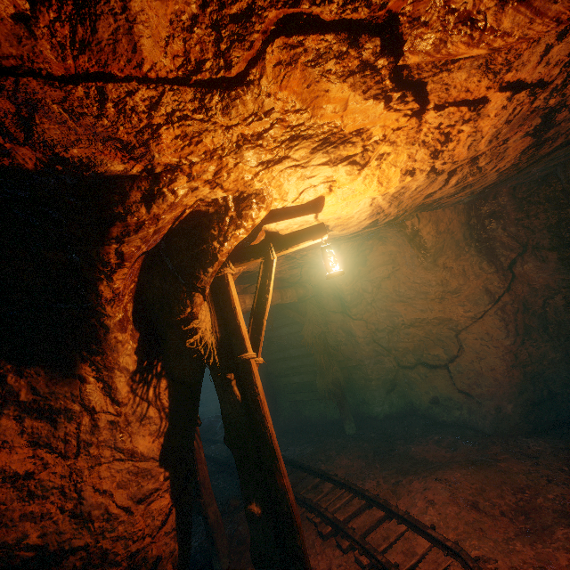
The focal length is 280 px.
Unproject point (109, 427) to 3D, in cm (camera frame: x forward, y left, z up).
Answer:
(257, 159, -128)

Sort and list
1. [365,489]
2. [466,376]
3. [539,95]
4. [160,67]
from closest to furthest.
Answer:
[160,67]
[539,95]
[365,489]
[466,376]

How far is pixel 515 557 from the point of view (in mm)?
3086

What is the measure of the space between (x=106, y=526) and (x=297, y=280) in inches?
228

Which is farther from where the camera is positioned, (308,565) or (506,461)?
(506,461)

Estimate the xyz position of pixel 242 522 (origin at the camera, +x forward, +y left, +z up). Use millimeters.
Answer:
(4918, 730, -4096)

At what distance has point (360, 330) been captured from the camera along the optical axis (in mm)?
7398

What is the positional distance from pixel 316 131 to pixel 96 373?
2.78 meters

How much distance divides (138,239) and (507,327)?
6533 mm

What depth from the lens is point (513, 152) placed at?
366 centimetres

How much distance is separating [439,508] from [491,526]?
600 millimetres

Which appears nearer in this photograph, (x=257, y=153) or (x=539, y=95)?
(x=257, y=153)

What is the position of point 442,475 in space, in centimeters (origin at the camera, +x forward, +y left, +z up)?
(468, -258, -312)

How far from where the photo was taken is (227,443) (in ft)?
10.4

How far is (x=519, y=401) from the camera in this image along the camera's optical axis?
539 cm

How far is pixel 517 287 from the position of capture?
5566mm

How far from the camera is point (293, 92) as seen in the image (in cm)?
169

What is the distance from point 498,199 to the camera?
565cm

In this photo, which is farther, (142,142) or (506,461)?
(506,461)

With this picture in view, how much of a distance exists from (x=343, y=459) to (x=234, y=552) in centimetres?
271

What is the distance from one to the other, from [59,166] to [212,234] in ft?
4.59

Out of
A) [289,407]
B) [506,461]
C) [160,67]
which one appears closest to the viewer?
[160,67]

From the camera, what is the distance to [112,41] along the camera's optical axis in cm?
110
